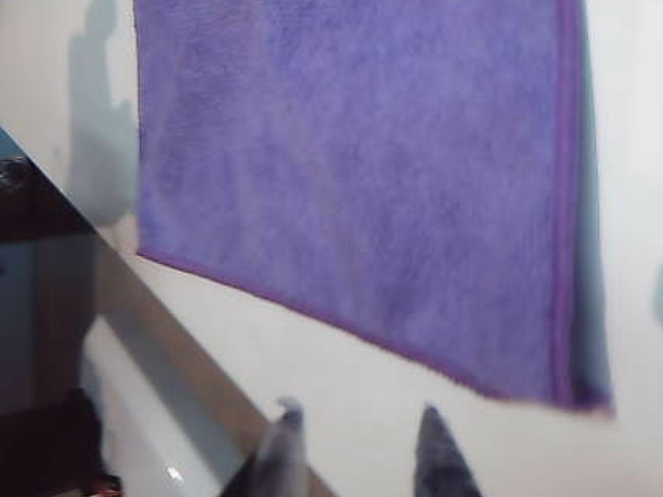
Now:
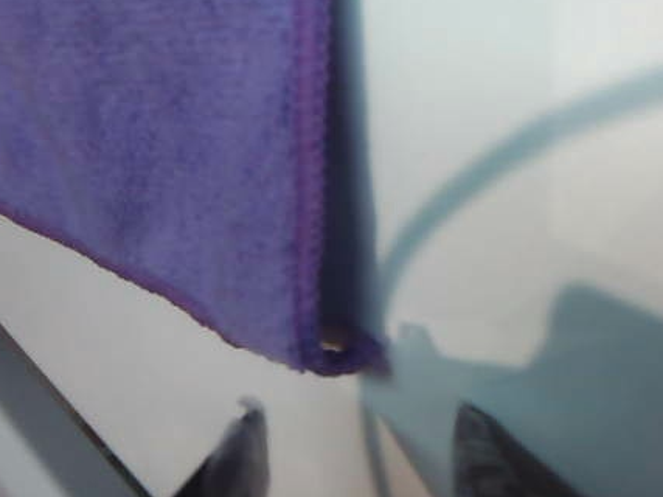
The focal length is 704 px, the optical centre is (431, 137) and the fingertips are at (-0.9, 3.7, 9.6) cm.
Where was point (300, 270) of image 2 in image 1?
[555, 329]
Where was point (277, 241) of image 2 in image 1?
[536, 308]
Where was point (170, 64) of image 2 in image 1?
[450, 187]
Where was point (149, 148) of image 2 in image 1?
[424, 247]
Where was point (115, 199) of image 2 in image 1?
[393, 285]
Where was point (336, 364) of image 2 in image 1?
[576, 405]
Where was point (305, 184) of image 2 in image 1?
[560, 267]
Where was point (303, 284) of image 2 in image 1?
[558, 340]
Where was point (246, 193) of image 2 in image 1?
[510, 274]
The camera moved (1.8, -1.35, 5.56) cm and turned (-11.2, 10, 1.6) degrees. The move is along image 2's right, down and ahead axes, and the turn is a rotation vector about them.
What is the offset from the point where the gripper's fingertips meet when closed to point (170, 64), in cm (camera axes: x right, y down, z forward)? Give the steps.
In image 1: (450, 187)
Lens distortion: small
Without the rotation = (450, 187) rotated by (11.2, -10, -1.6) degrees = (325, 49)
Parallax in x = 325 − 170 = 155 px
Pixels from centre = 325 − 431 = -106 px
Depth = (focal length × move right − pixels from centre × move ahead) ÷ parallax = (704 × 1.8 − (-106) × 5.56) ÷ 155 = (1267.2 − (-589.36)) ÷ 155 = 1856.56 ÷ 155 = 12.0 cm
Right of the camera = (x − centre x) × depth ÷ focal length = (170 − 431) × 12.0 ÷ 704 = -4.4 cm
Down from the camera = (y − centre y) × depth ÷ focal length = (64 − 137) × 12.0 ÷ 704 = -1.2 cm
Offset = (right, down, depth) − fingertips = (-4.4, -1.2, 12.0) − (-0.9, 3.7, 9.6) = (-3.5, -4.9, 2.4) cm
Would closing now pinch that exact spot? no
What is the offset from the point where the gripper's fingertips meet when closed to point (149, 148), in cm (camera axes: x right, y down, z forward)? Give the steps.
In image 1: (424, 247)
Lens distortion: small
Without the rotation = (424, 247) rotated by (11.2, -10, -1.6) degrees = (301, 111)
Parallax in x = 301 − 149 = 152 px
Pixels from centre = 301 − 431 = -130 px
Depth = (focal length × move right − pixels from centre × move ahead) ÷ parallax = (704 × 1.8 − (-130) × 5.56) ÷ 152 = (1267.2 − (-722.8)) ÷ 152 = 1990 ÷ 152 = 13.1 cm
Right of the camera = (x − centre x) × depth ÷ focal length = (149 − 431) × 13.1 ÷ 704 = -5.2 cm
Down from the camera = (y − centre y) × depth ÷ focal length = (148 − 137) × 13.1 ÷ 704 = 0.2 cm
Offset = (right, down, depth) − fingertips = (-5.2, 0.2, 13.1) − (-0.9, 3.7, 9.6) = (-4.3, -3.5, 3.5) cm
Would closing now pinch that exact spot? no
